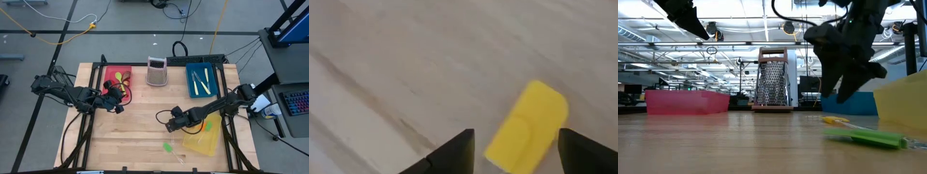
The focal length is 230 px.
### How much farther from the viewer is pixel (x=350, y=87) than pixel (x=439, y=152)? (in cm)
Around 11.8cm deeper.

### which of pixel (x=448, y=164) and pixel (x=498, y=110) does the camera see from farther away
Pixel (x=498, y=110), I'd say.

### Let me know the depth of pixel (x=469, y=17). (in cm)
Close to 15.9cm.

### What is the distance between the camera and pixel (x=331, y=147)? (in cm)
Roughly 20.6cm from the viewpoint.

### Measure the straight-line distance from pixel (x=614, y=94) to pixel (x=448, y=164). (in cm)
Somewhere around 11.3cm.

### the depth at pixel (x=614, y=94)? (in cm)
Pixel (x=614, y=94) sits about 12.6cm away.

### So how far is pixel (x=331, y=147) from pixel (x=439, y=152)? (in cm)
Approximately 16.6cm.

